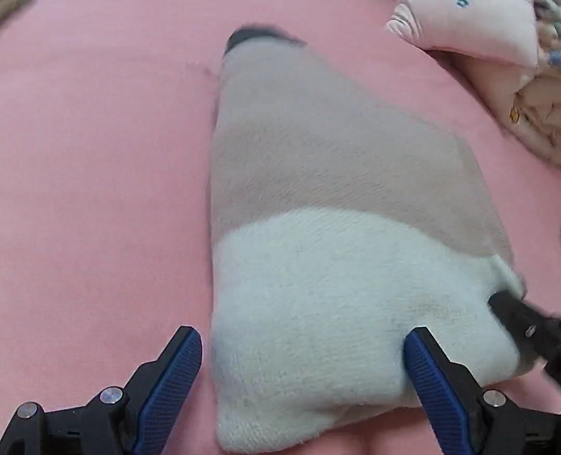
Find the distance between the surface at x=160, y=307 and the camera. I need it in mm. 132 mm
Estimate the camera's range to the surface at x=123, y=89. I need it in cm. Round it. 20 cm
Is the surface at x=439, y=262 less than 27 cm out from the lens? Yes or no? Yes
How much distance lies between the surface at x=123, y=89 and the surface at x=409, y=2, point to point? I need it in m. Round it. 0.75 m
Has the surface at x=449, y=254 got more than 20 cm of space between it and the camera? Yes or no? No
